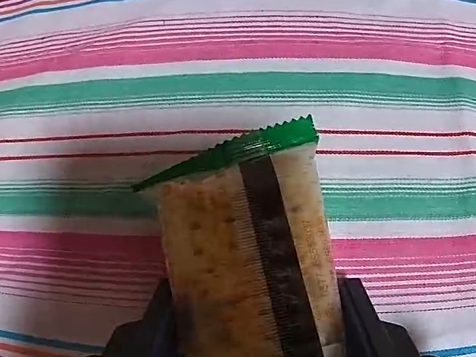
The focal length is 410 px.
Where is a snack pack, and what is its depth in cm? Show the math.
Location: (260, 295)
Edges: (180, 324), (338, 288)
Size in the image = sqrt((338 - 180)**2 + (324 - 288)**2) = 162 px
Real size ~ 4.3 cm
Distance = focal length * real size / size in the image = 410 * 4.3 / 162 = 10.9 cm
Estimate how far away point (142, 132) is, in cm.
14.2
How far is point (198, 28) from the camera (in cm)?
15.5
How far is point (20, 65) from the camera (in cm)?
15.5
